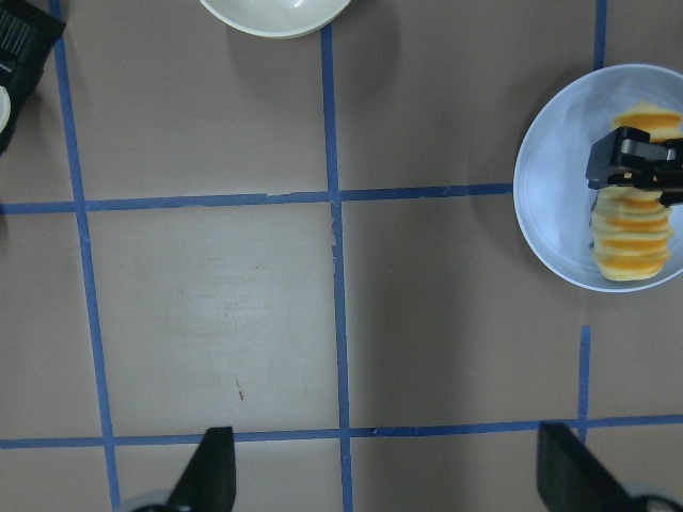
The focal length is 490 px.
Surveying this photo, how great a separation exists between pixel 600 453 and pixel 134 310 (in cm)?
49.0

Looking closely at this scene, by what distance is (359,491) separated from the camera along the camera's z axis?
513 mm

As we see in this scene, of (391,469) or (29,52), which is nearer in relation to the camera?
(29,52)

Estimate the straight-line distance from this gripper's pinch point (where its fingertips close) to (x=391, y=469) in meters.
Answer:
0.386

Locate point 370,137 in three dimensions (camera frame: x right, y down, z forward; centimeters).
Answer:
(2.4, -11.1, 45.4)

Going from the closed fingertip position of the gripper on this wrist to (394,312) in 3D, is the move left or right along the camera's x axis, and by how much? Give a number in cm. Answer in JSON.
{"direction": "right", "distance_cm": 3.6}

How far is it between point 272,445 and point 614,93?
46.5cm

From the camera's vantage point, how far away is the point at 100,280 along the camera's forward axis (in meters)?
0.476

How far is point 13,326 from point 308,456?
319 mm

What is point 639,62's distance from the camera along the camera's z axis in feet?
1.458

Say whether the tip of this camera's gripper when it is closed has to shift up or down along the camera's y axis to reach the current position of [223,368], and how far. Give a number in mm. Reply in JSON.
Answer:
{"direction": "down", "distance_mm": 52}

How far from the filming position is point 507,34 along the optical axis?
0.439m

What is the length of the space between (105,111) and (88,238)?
119mm

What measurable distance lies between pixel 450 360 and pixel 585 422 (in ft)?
0.507

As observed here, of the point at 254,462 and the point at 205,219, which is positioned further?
the point at 254,462

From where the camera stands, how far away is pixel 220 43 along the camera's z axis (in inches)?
17.32

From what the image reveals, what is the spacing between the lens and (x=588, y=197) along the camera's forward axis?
460 mm

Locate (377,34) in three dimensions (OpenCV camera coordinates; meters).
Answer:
(0.029, -0.198, 0.439)

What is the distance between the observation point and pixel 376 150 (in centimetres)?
45.6

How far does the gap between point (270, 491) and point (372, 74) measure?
0.425m

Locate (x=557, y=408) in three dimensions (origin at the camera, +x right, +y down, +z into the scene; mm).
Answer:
(215, 151, 498)

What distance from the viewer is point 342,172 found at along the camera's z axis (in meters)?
0.459

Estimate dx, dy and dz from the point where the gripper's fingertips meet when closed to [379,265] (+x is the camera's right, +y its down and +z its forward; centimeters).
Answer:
(2.1, -5.1, 31.4)

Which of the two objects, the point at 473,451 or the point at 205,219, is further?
the point at 473,451

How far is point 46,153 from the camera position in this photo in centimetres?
45.6
